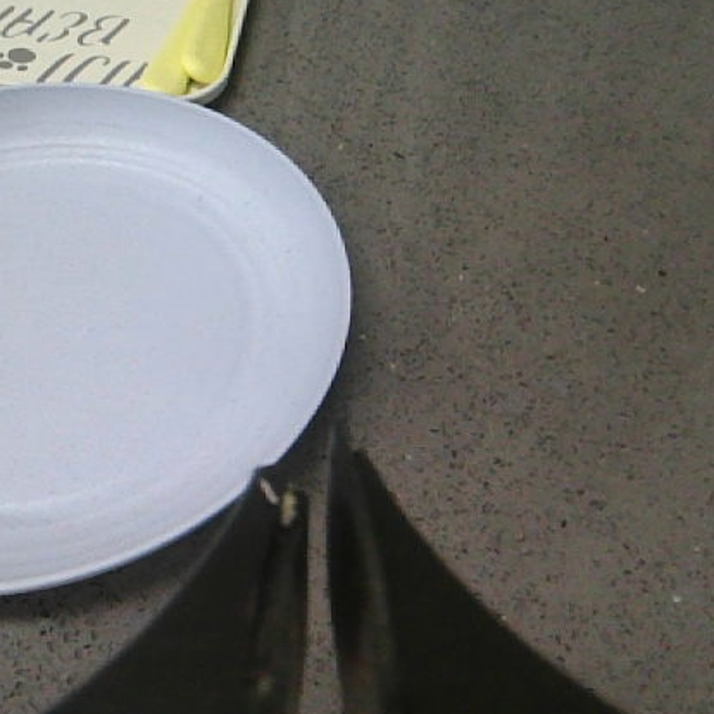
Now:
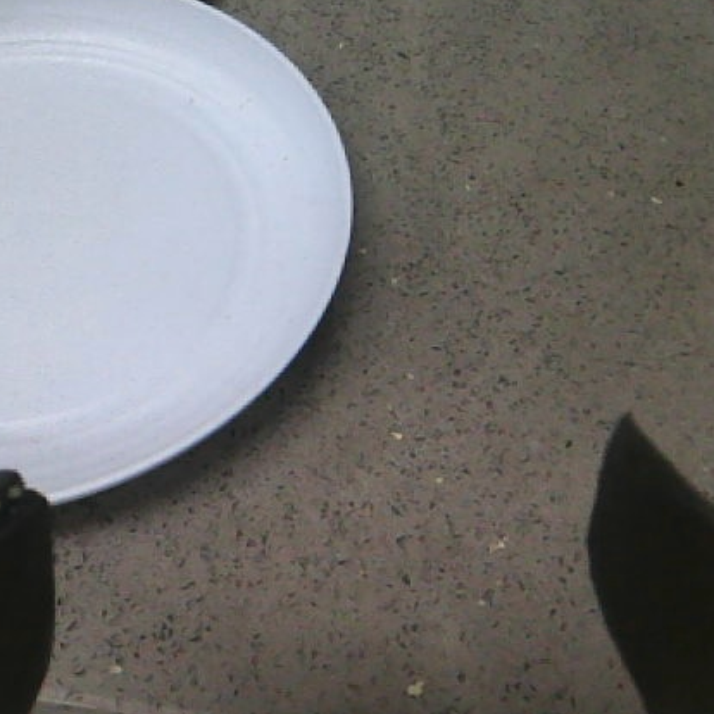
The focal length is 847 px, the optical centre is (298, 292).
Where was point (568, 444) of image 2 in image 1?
[562, 523]
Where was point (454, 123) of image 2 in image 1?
[447, 217]
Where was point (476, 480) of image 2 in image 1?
[475, 559]
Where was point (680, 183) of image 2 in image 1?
[663, 273]
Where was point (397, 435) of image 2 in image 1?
hidden
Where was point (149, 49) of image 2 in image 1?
[161, 151]
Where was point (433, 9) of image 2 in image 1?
[426, 113]
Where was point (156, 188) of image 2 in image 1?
[166, 279]
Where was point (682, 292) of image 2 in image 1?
[668, 376]
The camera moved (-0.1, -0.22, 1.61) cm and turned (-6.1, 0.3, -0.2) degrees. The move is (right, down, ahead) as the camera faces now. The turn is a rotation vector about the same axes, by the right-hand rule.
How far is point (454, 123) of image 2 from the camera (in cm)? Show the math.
Match in image 1: (447, 217)
Lens distortion: small
Corrected for the turn = (447, 217) rotated by (6.1, -0.3, 0.2) degrees = (445, 126)
Disparity in x = 445 - 454 = -9 px, too small to triangulate
Depth ≈ 35.2 cm
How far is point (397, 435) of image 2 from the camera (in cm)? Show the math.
Match in image 1: hidden, so can't triangulate
Depth ≈ 26.9 cm
